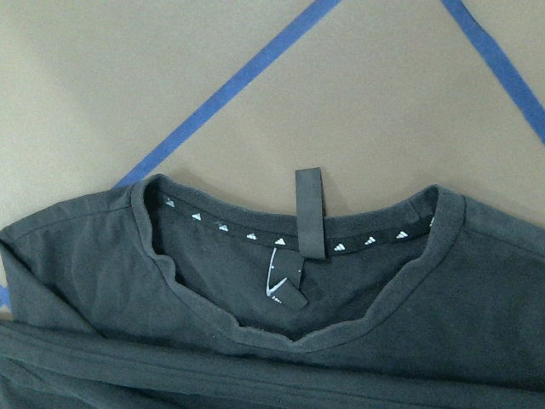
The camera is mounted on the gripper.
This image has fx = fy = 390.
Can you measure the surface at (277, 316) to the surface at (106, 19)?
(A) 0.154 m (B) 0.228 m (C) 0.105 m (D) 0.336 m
(B)
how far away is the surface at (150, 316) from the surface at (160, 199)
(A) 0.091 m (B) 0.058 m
(A)
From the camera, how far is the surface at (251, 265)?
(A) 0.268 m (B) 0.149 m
(A)
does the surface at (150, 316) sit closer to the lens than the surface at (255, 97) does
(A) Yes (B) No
(B)
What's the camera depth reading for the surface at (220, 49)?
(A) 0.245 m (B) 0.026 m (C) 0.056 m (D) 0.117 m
(A)
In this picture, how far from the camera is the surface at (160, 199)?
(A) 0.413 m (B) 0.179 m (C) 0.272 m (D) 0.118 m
(C)
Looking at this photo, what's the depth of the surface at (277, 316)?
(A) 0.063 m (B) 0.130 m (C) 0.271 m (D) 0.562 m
(C)
